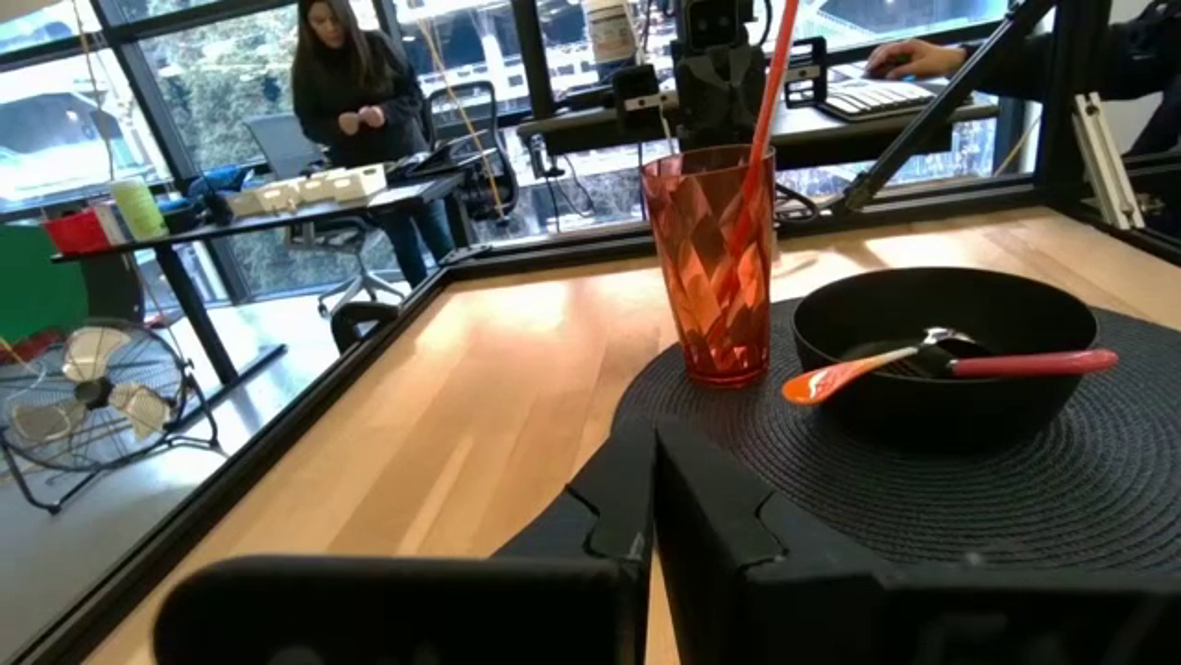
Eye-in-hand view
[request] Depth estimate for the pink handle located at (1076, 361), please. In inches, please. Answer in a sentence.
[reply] The distance from the camera to the pink handle located at (1076, 361) is 10.3 in.
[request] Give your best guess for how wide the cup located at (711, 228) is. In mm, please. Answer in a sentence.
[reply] To fit around the cup located at (711, 228), the fingers should spread 76 mm.
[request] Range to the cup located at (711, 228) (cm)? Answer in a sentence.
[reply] Relative to the camera, the cup located at (711, 228) sits at a depth of 39.7 cm.
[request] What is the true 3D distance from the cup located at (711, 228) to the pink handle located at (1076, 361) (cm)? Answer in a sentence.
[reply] The estimated distance from the pink handle located at (1076, 361) to the cup located at (711, 228) is 21.0 cm.
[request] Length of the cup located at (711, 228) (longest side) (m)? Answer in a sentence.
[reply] In the real world, the longest dimension of the cup located at (711, 228) is about 0.178 m.
